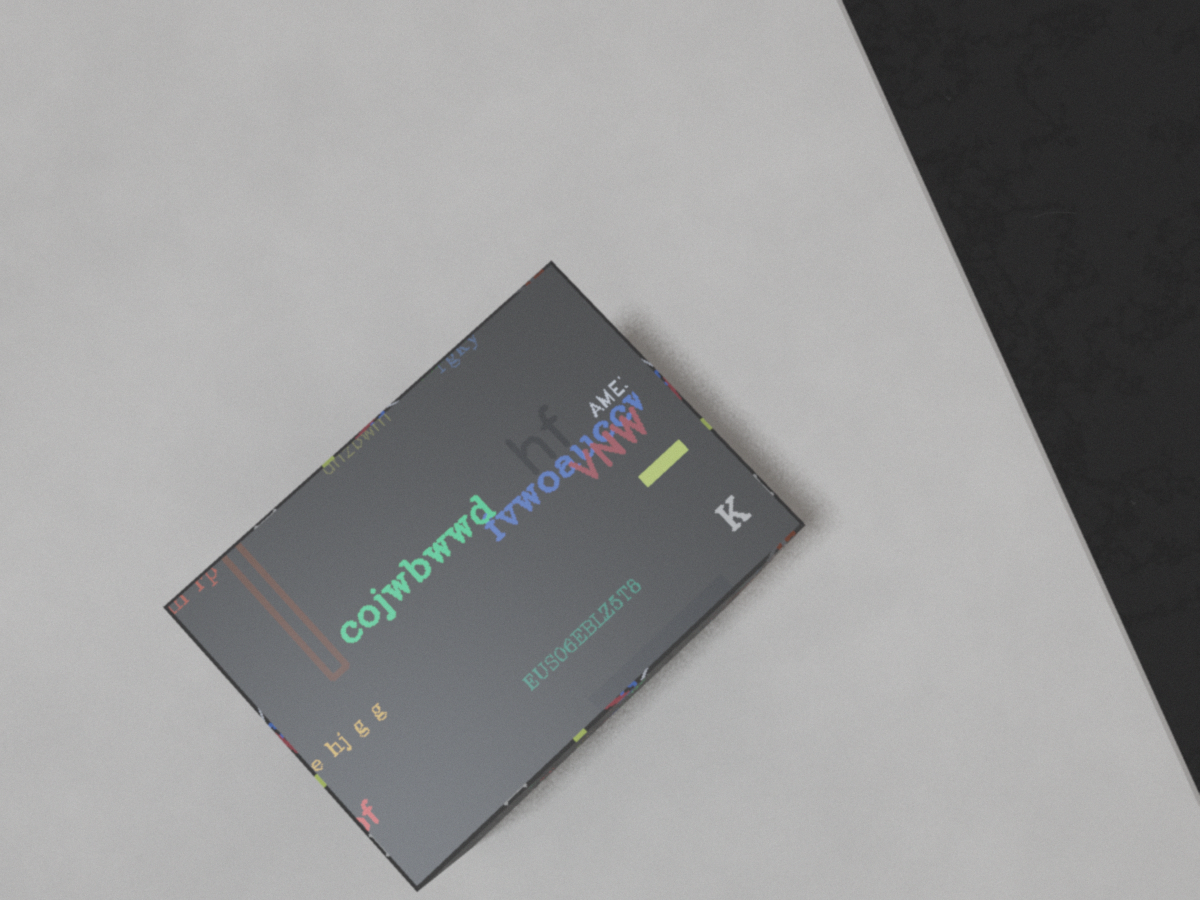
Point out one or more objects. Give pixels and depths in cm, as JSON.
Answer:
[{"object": "box", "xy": [484, 574], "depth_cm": 30.2}]

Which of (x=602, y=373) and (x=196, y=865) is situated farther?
(x=196, y=865)

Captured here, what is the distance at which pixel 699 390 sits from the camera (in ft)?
1.531

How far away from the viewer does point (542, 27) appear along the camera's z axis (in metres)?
0.485

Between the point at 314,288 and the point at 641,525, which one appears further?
the point at 314,288

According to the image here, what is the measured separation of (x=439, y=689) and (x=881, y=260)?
22.5 cm

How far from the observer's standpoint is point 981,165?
4.023 feet

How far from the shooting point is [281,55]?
0.482 metres

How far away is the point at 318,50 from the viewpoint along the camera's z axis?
1.584ft

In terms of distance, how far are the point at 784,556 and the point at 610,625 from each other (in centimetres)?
16.5

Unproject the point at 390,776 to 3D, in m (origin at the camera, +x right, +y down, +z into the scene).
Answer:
(-0.036, 0.056, 0.295)

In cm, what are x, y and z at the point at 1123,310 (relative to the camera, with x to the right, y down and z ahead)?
(36.7, -9.8, 120.9)

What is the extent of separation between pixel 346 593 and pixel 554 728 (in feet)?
0.142

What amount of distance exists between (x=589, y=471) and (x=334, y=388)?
0.176 m

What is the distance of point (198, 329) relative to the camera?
18.42 inches

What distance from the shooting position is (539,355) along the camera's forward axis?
0.309 metres

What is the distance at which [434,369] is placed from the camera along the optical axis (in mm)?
308
